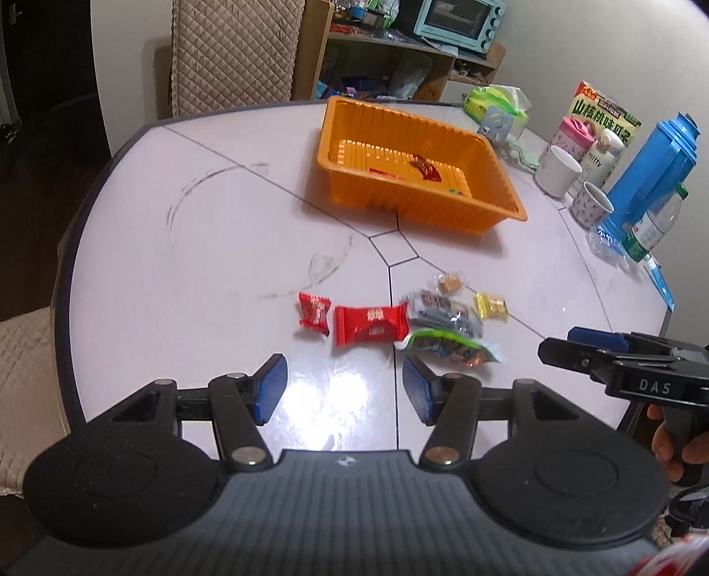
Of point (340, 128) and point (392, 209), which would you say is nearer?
point (392, 209)

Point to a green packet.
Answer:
[448,348]

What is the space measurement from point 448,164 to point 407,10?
0.97 meters

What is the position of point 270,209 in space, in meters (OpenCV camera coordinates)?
(-0.089, -0.083, 0.377)

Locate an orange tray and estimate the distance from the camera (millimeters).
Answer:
[469,212], 392 millimeters

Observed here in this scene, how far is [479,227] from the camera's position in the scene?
1.370 feet

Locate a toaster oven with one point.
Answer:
[461,22]

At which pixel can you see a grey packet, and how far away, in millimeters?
[443,310], 306 millimeters

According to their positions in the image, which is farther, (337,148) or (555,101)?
(555,101)

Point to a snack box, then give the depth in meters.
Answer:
[607, 115], 0.546 meters

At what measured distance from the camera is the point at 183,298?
287mm

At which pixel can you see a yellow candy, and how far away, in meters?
(491,305), 0.348 meters

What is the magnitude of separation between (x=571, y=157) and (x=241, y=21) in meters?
1.01

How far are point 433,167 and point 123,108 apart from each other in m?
1.26

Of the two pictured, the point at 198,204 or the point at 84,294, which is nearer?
the point at 84,294

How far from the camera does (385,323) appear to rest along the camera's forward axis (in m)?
0.28

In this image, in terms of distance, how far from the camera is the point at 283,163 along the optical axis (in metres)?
0.43

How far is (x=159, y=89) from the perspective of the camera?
3.318ft

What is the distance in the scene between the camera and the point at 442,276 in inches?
14.23

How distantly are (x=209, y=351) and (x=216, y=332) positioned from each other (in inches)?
0.77

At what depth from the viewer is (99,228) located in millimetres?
307

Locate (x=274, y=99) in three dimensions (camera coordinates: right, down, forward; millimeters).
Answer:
(-260, -656, 1056)

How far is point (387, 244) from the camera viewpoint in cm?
38.4
